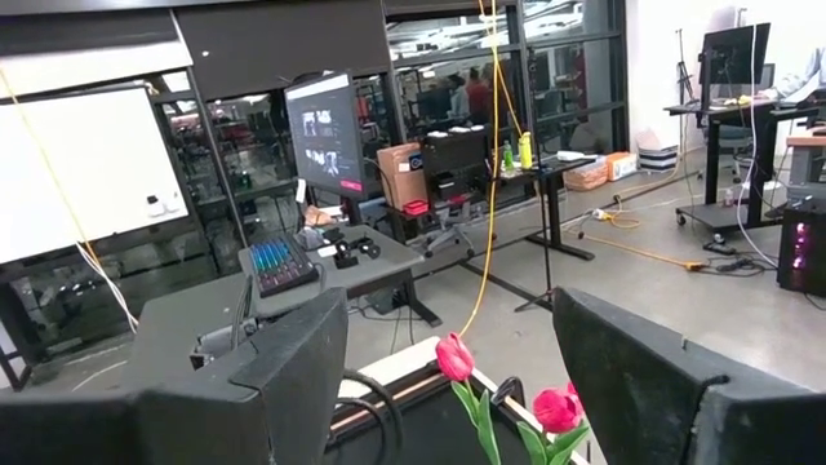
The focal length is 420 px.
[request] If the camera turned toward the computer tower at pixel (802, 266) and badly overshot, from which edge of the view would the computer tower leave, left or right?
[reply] left
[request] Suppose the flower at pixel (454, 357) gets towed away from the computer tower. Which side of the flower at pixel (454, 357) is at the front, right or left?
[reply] left
